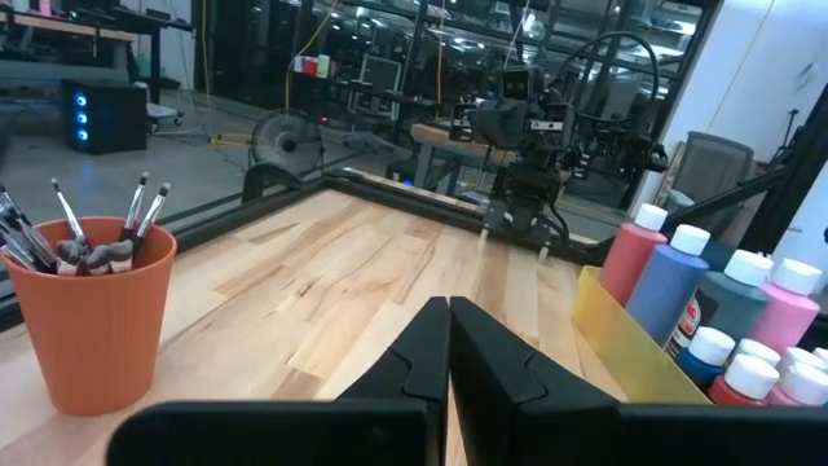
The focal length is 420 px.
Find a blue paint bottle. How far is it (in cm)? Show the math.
Location: (700, 360)
Endpoints: (688, 377), (724, 334)
Size in the image = √((724 - 688)² + (377 - 334)²) = 56 px
Real size ≈ 4.5 cm
Depth = focal length × real size / size in the image = 420 × 4.5 / 56 = 33.8 cm
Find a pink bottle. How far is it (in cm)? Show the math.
Location: (639, 237)
Endpoints: (608, 290), (659, 208)
Size in the image = √((659 - 608)² + (290 - 208)²) = 97 px
Real size ≈ 10.7 cm
Depth = focal length × real size / size in the image = 420 × 10.7 / 97 = 46.3 cm
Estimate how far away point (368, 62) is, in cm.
445.8
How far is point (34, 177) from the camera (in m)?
2.474
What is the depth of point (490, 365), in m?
0.071
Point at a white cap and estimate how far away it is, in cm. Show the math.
Location: (752, 376)
Endpoints: (740, 394), (761, 360)
Size in the image = √((761 - 740)² + (394 - 360)²) = 40 px
Real size ≈ 3.0 cm
Depth = focal length × real size / size in the image = 420 × 3.0 / 40 = 31.5 cm
